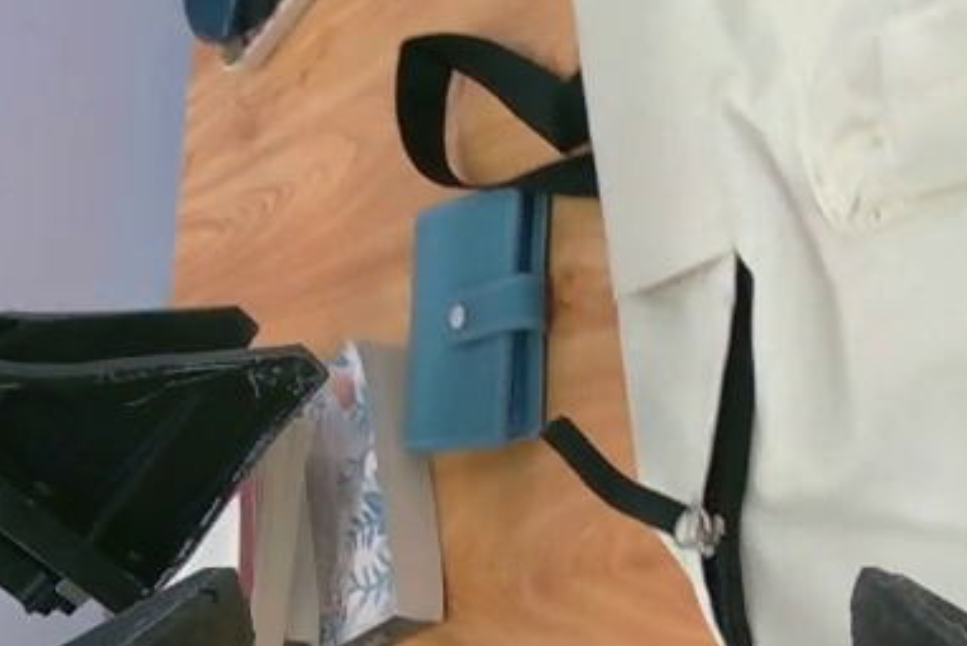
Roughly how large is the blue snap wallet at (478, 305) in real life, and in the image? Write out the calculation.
Physical size ≈ 10.2 cm
Opposite edges: (473, 446), (483, 193)
Size in the image = √((483 - 473)² + (446 - 193)²) = 253 px
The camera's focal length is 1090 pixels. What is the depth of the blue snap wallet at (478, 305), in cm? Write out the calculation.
Depth = focal length · physical size / size in the image = 1090 · 10.2 / 253 = 43.9 cm
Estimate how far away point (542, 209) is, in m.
0.425
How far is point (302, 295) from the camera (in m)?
0.585
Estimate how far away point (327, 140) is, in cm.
58.0
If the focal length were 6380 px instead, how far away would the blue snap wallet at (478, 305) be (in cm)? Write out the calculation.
Depth = focal length · physical size / size in the image = 6380 · 10.2 / 253 = 257.2 cm
